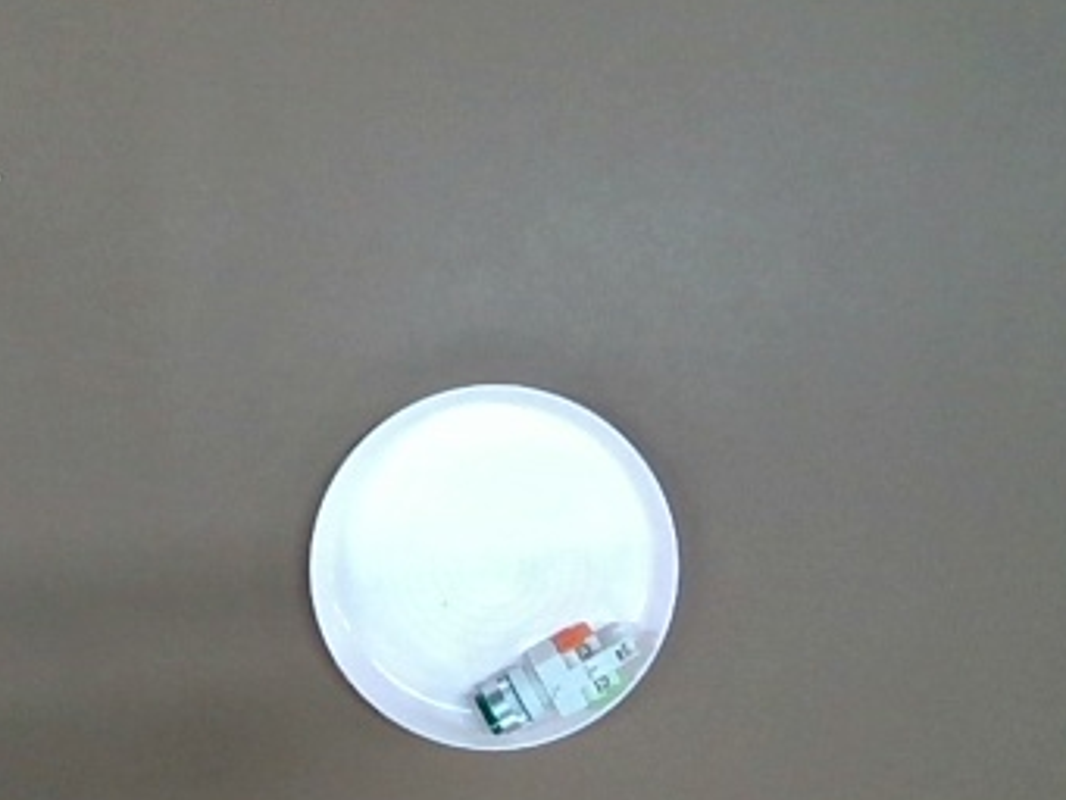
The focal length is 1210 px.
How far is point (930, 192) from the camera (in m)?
0.607
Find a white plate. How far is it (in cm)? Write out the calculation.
Location: (495, 520)
Edge pixels: (311, 567), (676, 567)
Span in the image = 676 - 311 = 365 px
Actual span: about 18.5 cm
Distance from the camera = focal length * actual span / span in the image = 1210 * 18.5 / 365 = 61.3 cm
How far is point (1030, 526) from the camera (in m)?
0.616
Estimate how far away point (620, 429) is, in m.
0.619
